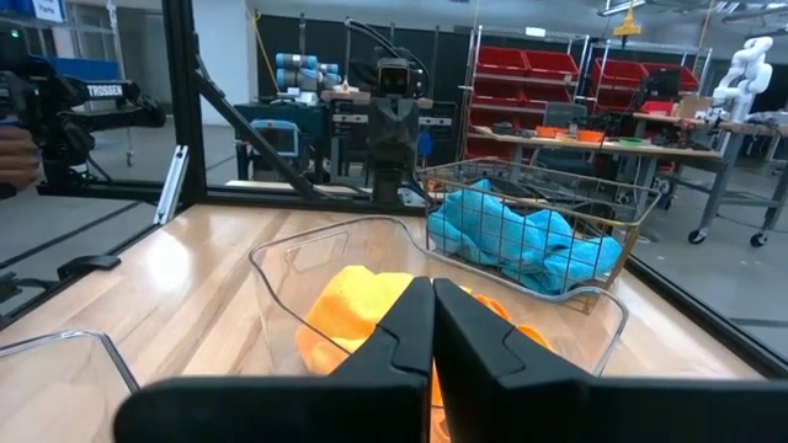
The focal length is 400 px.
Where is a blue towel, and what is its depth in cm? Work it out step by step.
Pixel: (530, 245)
Endpoints: (443, 206), (600, 275)
Span in the image = √((600 - 443)² + (275 - 206)²) = 171 px
Real span ≈ 22.7 cm
Depth = focal length · real span / span in the image = 400 · 22.7 / 171 = 53.1 cm
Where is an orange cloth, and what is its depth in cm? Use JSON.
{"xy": [357, 299], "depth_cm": 31.5}
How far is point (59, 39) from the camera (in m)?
3.569
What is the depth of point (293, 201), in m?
0.752
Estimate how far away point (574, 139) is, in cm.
302.3
